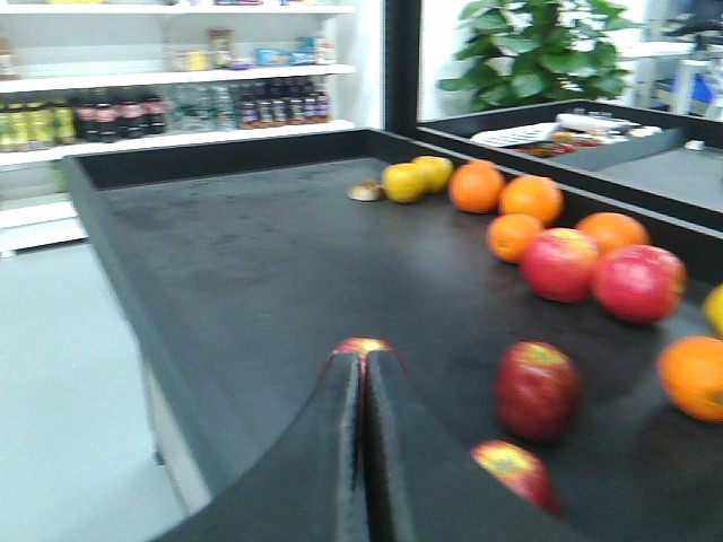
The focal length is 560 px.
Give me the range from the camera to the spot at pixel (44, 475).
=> 1324 millimeters
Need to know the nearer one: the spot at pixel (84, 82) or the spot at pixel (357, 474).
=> The spot at pixel (357, 474)
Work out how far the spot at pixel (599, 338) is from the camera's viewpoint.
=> 654 millimeters
